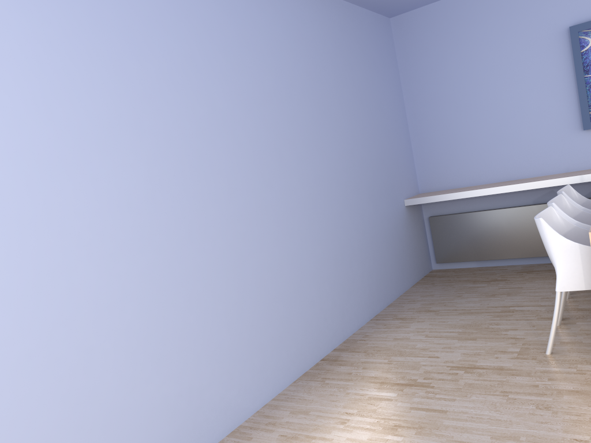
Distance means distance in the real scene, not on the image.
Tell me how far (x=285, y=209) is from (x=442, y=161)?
2526mm

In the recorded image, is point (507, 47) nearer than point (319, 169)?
No

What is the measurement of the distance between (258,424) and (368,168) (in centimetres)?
249

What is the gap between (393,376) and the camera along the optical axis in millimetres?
3055

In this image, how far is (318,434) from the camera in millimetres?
2549

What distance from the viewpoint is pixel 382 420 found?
257 centimetres

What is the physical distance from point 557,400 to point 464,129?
127 inches

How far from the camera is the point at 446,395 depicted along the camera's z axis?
2698mm

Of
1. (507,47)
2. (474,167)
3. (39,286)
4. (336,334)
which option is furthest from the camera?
(474,167)

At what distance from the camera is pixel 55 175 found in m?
2.08

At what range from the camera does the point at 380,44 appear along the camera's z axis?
5.04 metres

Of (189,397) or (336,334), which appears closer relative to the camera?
(189,397)

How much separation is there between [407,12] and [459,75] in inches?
33.7

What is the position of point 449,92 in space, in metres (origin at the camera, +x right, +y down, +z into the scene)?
(1.55, -1.30, 5.13)

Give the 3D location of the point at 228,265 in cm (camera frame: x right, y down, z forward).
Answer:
(-37, 24, 288)

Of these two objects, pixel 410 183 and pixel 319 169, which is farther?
pixel 410 183

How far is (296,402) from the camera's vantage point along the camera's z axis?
2.96m

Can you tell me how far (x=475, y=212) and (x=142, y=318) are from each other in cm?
377

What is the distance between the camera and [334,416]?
270cm

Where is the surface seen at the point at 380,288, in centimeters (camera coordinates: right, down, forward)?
(73, 58, 444)

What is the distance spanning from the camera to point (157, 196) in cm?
251

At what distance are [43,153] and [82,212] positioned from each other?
284mm

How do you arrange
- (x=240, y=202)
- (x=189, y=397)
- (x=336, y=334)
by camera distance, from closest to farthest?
(x=189, y=397)
(x=240, y=202)
(x=336, y=334)
